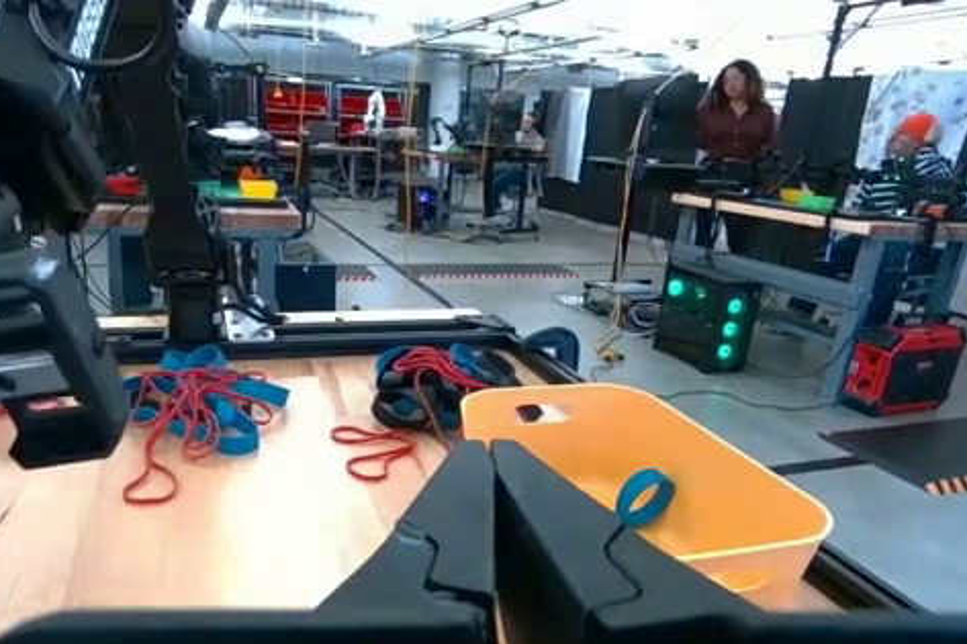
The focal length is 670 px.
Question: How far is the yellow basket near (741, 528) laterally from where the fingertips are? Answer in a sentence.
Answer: It's 17.9 centimeters to the right.

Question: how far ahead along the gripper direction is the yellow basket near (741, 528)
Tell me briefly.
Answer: Looks like 23.3 centimeters.

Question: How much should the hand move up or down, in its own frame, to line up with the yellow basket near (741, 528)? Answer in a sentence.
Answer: Offset is 16.9 centimeters down.

